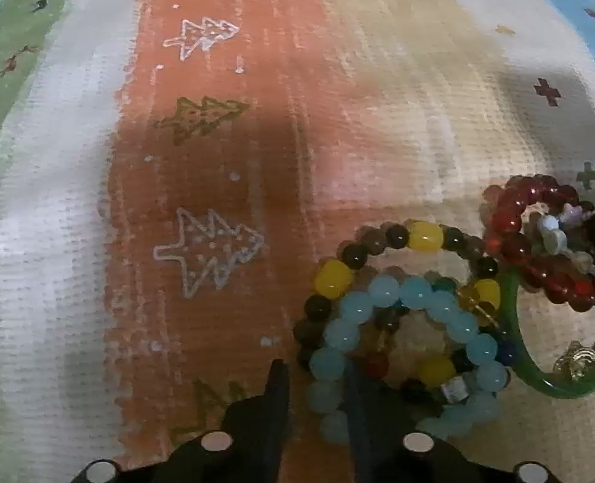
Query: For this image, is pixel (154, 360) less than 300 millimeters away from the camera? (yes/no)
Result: yes
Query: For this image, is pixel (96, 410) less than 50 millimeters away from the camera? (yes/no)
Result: no
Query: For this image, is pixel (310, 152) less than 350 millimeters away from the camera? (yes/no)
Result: yes
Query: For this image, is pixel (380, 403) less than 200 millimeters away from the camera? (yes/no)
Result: yes
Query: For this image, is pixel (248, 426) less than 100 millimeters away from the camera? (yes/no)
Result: yes
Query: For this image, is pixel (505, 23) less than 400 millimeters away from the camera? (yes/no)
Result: yes
